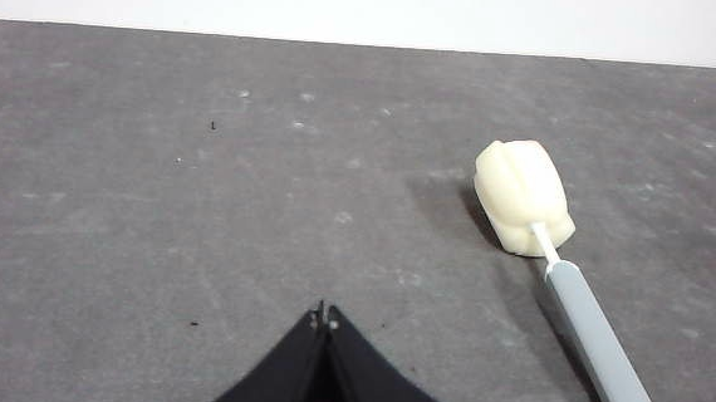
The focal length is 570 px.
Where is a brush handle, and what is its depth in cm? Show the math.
Pixel: (622, 393)
Edges: (589, 375), (625, 355)
Span in the image = √((625 - 589)² + (375 - 355)²) = 41 px
True span ≈ 1.9 cm
Distance = focal length · true span / span in the image = 570 · 1.9 / 41 = 26.4 cm
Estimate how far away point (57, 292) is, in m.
0.30
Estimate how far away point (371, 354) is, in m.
0.10
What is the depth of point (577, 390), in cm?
27.7
